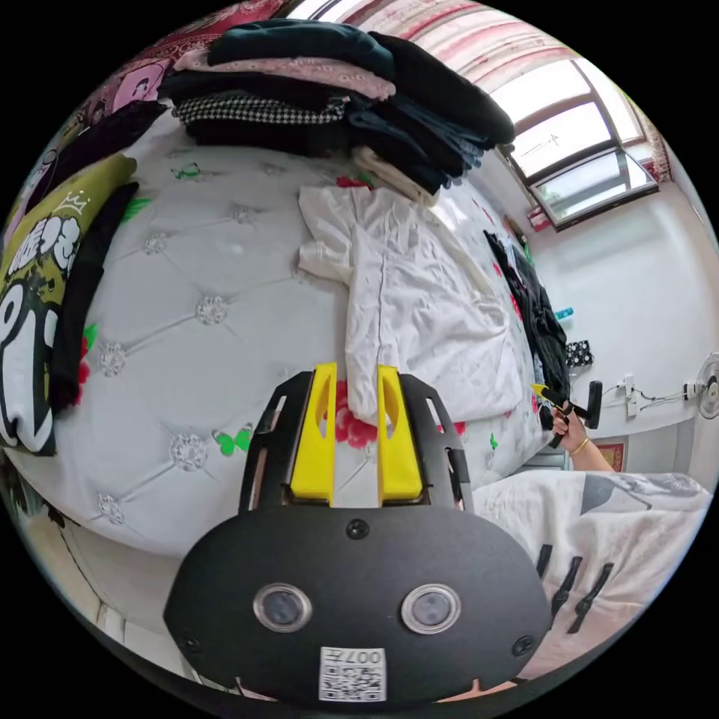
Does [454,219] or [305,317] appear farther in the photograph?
[454,219]

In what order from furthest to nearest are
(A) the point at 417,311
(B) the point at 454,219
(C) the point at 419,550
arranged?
(B) the point at 454,219, (A) the point at 417,311, (C) the point at 419,550

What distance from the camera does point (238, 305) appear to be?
24.6 cm

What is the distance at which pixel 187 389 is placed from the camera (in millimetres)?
193

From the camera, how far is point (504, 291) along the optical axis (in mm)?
859

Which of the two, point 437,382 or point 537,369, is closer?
point 437,382

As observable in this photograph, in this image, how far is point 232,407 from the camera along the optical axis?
8.57 inches

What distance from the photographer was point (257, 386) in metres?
0.24

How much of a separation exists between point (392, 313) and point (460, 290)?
318mm

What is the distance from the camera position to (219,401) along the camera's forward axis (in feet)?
0.69

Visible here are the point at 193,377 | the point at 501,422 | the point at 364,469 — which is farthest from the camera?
the point at 501,422

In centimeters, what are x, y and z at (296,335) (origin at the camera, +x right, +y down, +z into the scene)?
(-9.1, -4.1, 28.2)

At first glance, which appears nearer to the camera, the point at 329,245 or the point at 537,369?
the point at 329,245

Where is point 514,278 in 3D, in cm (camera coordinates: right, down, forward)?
(88.0, -49.9, 96.3)

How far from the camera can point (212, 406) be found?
0.672 feet

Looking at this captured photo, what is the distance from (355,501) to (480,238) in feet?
4.08

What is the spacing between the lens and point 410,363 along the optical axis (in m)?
0.38

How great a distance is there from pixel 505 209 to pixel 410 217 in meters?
2.53

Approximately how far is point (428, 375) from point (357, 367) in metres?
0.16

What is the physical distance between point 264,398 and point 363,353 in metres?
0.16

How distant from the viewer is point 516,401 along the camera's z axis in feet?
1.83

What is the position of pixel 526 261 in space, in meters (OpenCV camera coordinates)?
(1.180, -0.747, 1.128)

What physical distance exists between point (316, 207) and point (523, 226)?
3096 mm
